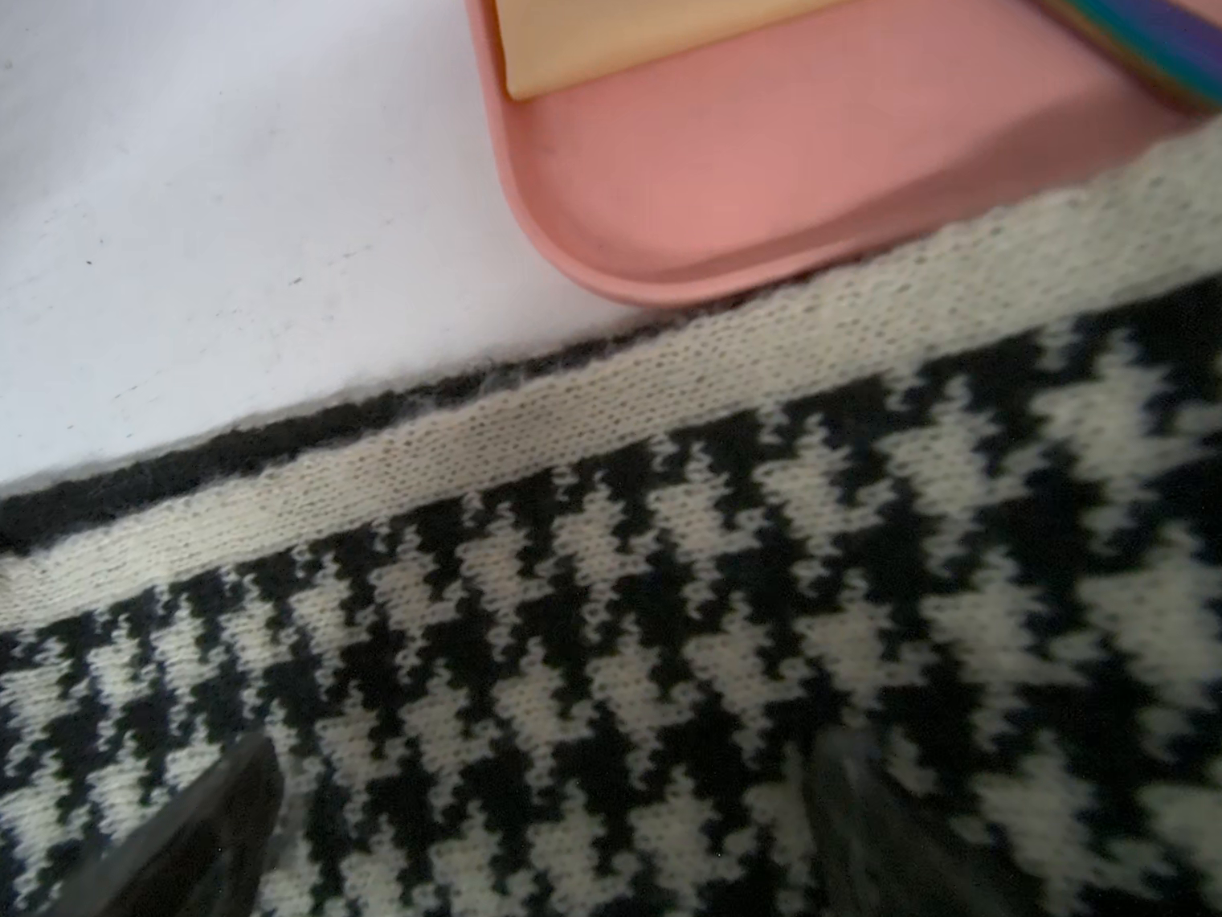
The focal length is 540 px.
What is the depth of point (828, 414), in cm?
9.1
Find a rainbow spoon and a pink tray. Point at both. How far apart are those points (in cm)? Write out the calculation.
Rainbow spoon: at (1136, 9), depth ≈ 9.2 cm
Pink tray: at (696, 177), depth ≈ 11.0 cm
Difference across the image ≈ 7.2 cm
Depth difference = 11.0 − 9.2 = 1.8 cm
Total distance = √(difference across the image² + depth difference²) = √(7.2² + 1.8²) = 7.4 cm
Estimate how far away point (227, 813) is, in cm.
8.2
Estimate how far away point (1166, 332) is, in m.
0.08
